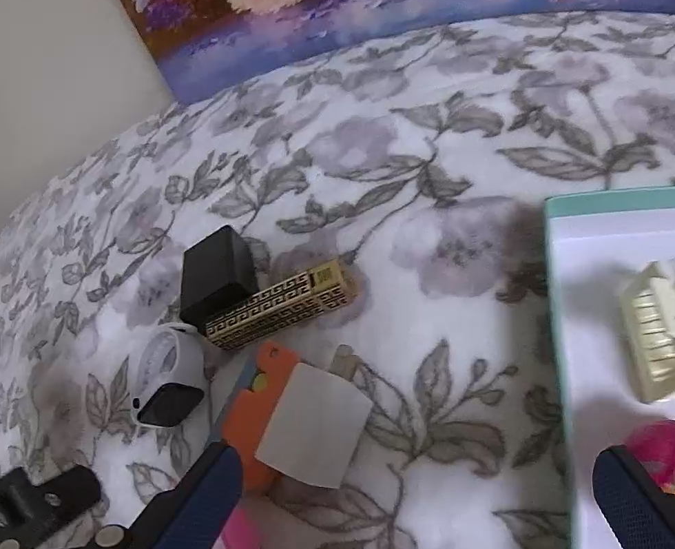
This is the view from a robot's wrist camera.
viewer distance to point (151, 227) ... 32.4 cm
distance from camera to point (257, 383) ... 18.6 cm
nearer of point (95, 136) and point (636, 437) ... point (636, 437)
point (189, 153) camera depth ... 36.4 cm
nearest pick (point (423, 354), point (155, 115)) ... point (423, 354)
